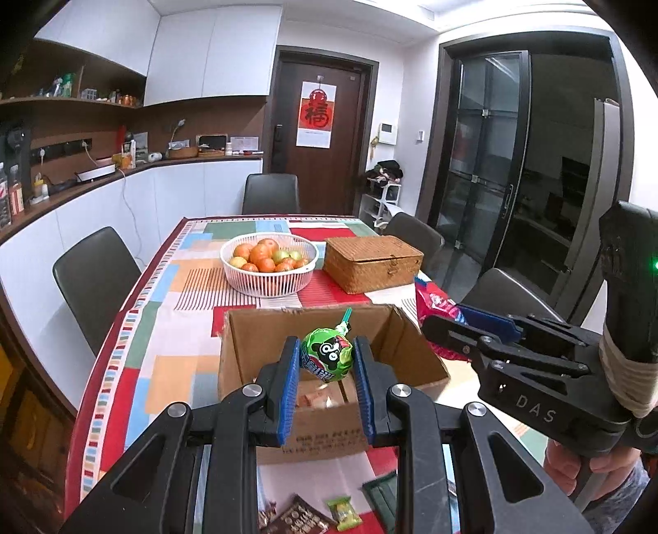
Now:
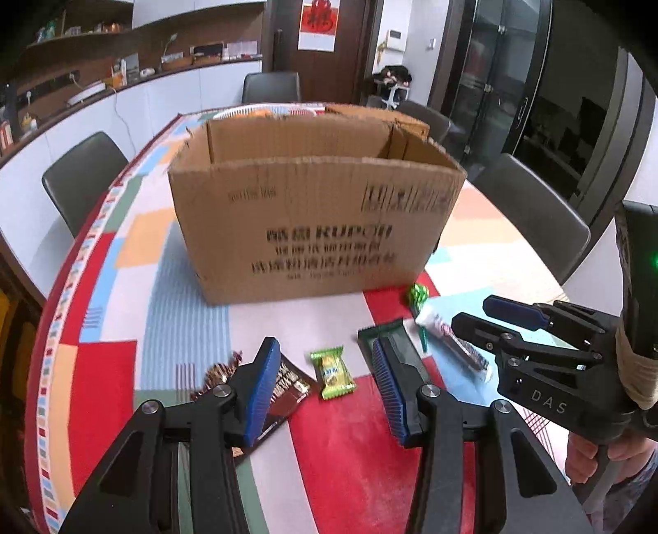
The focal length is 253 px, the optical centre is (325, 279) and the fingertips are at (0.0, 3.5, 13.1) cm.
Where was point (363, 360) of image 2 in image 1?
[367, 503]
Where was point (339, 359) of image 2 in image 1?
[348, 504]
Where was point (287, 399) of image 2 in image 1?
[313, 533]
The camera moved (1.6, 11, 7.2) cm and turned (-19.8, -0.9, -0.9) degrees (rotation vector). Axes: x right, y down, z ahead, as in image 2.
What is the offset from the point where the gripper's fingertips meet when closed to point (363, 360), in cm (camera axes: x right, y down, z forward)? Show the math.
Match in image 1: (367, 503)
Lens distortion: too large to triangulate
Depth: about 22.4 cm
Right of the camera: about 3.5 cm
Down from the camera: about 7.5 cm
Offset = (right, down, depth) - fingertips = (3.5, 7.5, 22.4) - (0.0, 3.5, 13.1) = (3.5, 4.0, 9.3) cm
Would the fingertips close on that exact spot? no
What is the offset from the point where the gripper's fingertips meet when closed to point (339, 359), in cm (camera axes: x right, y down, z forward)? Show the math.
Match in image 1: (348, 504)
Lens distortion: too large to triangulate
Depth: about 20.7 cm
Right of the camera: about 1.1 cm
Down from the camera: about 6.8 cm
Offset = (right, down, depth) - fingertips = (1.1, 6.8, 20.7) - (0.0, 3.5, 13.1) = (1.1, 3.3, 7.6) cm
Would the fingertips close on that exact spot? no
